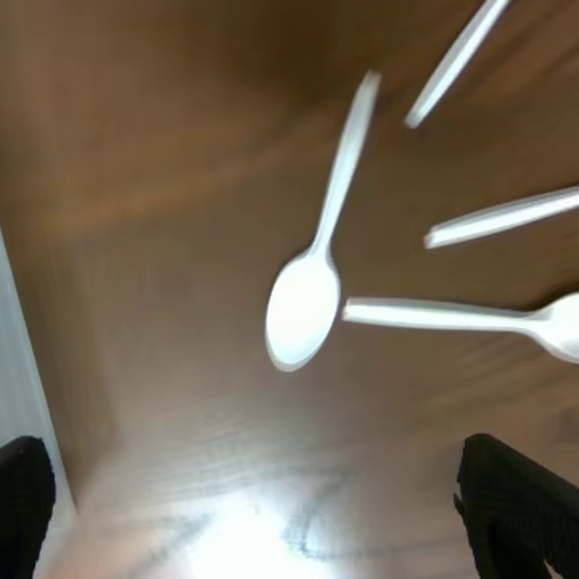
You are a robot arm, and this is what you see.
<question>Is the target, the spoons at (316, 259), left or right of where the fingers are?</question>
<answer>My answer: right.</answer>
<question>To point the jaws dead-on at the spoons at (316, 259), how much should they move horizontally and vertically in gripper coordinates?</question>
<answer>Go 3.8 centimetres right and 3.8 centimetres down.</answer>
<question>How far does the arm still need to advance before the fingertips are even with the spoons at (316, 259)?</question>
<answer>Approx. 20.6 centimetres.</answer>
